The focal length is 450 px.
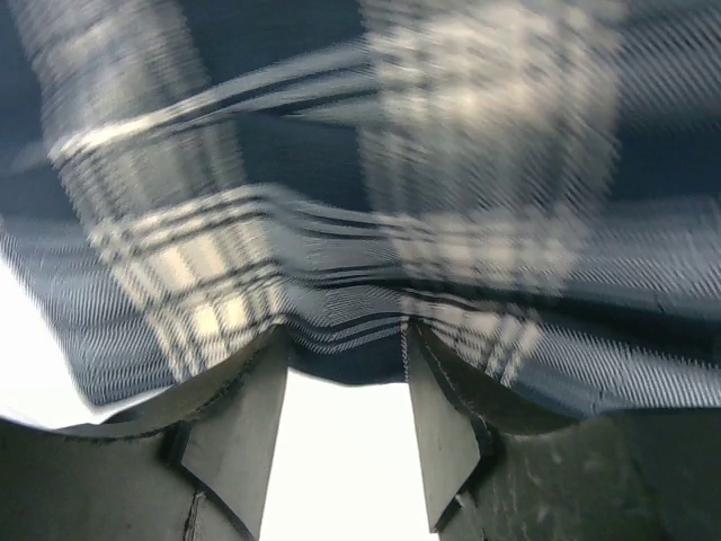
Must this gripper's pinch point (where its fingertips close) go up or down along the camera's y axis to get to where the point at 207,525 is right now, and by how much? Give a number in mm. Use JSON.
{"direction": "down", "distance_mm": 23}

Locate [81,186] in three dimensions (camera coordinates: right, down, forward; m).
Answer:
(-0.113, -0.035, 0.177)

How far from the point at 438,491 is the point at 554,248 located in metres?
0.09

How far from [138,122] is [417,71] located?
10.4cm

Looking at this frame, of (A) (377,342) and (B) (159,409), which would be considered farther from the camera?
(A) (377,342)

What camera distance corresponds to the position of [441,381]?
9.3 centimetres

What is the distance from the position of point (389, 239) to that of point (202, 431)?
0.10m

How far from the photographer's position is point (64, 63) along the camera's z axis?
15.4cm

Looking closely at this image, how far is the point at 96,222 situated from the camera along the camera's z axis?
0.602ft

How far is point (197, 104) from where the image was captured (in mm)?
157

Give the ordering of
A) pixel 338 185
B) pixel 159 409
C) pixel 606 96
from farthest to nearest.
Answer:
pixel 338 185 > pixel 606 96 > pixel 159 409

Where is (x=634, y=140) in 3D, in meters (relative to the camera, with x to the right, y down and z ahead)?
(0.080, -0.039, 0.129)

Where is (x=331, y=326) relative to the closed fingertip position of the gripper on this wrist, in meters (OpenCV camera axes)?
(-0.007, 0.002, 0.028)

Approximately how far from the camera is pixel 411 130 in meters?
0.14

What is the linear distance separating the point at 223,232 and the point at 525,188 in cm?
11.4

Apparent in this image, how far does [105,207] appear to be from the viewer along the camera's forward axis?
0.18 metres

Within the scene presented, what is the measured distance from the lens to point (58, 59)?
0.15 m

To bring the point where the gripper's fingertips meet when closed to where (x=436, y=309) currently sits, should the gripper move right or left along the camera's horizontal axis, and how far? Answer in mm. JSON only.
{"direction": "right", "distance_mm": 33}

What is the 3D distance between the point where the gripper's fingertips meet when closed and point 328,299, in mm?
29

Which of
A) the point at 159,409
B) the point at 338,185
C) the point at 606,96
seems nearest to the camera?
the point at 159,409

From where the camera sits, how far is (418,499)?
223 mm

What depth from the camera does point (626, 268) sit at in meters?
0.14

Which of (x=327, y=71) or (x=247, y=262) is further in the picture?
(x=247, y=262)

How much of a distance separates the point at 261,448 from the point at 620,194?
0.418ft

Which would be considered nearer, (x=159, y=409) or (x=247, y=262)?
(x=159, y=409)

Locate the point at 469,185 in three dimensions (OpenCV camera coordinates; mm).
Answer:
(35, -29, 146)

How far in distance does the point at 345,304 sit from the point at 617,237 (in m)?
0.10
